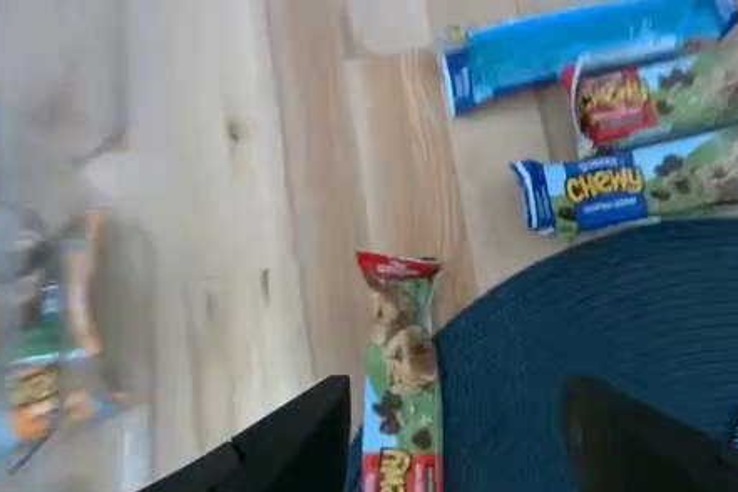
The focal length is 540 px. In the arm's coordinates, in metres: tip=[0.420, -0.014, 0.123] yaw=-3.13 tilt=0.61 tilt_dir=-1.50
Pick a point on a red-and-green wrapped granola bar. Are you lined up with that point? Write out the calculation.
Red-and-green wrapped granola bar: pixel (405, 410)
Where the gripper would land if lowered vertically: (449, 428)
Gap right in the picture ~ -0.018 m
Gap up in the picture ~ 0.006 m
Picture right, in the arm's axes = (cos(yaw), sin(yaw)) = (cos(-3.13), sin(-3.13)) = (-1.000, -0.012)
Picture up, in the arm's axes = (-sin(yaw), cos(yaw)) = (0.012, -1.000)
Move = gap right * picture right + gap up * picture up = -0.018 * (-1.000, -0.012) + 0.006 * (0.012, -1.000) = (0.018, -0.006) m
Target = tip + move = (0.420, -0.014) + (0.018, -0.006) = (0.438, -0.020) m
Distance to move = sqrt(0.018**2 + (-0.006)**2) = 0.019 m
Lined up (within 0.02 m)? 0.019 < 0.02, so yes
